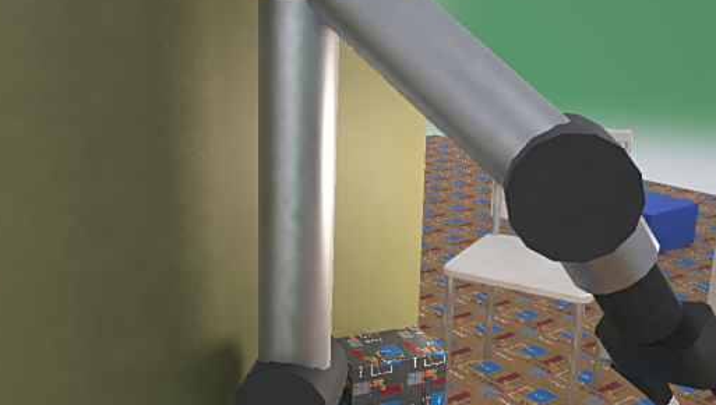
Question: How much distance separates the camera from point (704, 309)? Use cm.
Answer: Approximately 49.8 cm

Question: Calculate the distance from point (7, 63) to point (637, 186). Use cm.
Answer: Approximately 38.5 cm

Question: I'd like the distance from the camera to point (233, 134). Use cm.
Answer: Approximately 60.3 cm

Question: Tell me how far it is between point (233, 134) and point (356, 67). Use cm.
Answer: Approximately 15.7 cm

Question: Work out how far point (345, 46) is from point (704, 309). Use cm.
Answer: Approximately 37.4 cm

Question: Which is nearer in depth, point (412, 256) or point (345, 46)?
Answer: Point (345, 46)

Question: Looking at this photo, what's the depth of point (356, 67)? Use cm.
Answer: Approximately 70.0 cm

